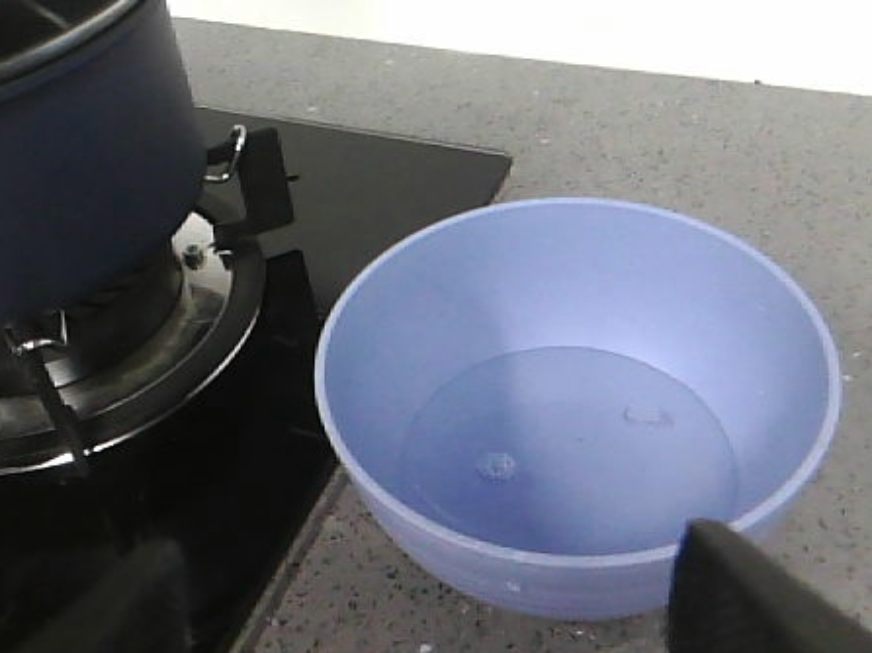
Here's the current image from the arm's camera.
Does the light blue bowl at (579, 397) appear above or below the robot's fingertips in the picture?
The light blue bowl at (579, 397) appears above the robot's fingertips in the picture.
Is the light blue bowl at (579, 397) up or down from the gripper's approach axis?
It's down in the gripper's frame.
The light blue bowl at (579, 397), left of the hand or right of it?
Pretty sure it's right.
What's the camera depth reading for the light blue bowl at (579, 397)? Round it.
Its depth is about 34 cm.
